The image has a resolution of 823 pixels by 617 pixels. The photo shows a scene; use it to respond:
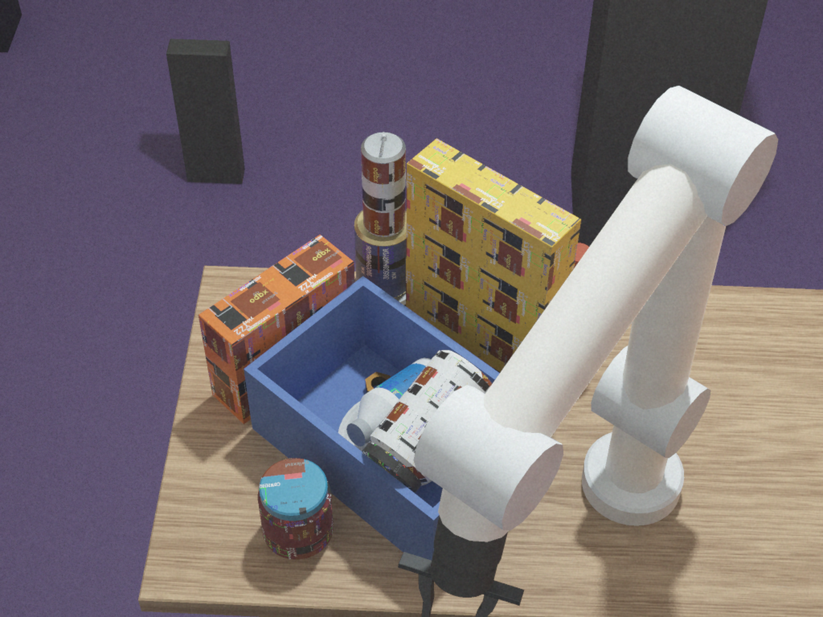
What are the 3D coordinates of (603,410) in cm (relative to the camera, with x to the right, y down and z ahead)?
(21.1, 11.3, 148.7)

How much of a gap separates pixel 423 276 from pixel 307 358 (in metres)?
0.176

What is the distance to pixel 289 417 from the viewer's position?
1.570m

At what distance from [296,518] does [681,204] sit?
1.903 ft

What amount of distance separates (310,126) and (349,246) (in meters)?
0.412

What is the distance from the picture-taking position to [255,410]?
1.635 m

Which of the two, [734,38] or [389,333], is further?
[734,38]

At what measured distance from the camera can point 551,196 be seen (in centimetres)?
314.6

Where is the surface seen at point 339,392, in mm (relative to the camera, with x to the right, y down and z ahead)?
(-91, 106, 1709)

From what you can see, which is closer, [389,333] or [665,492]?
[665,492]

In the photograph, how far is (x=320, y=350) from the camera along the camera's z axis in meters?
1.676

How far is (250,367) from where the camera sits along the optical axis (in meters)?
1.585

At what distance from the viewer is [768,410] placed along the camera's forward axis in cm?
169.8

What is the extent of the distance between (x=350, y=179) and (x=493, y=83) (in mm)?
490

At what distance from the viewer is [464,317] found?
5.520ft

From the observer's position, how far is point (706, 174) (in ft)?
3.788

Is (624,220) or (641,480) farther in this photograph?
(641,480)
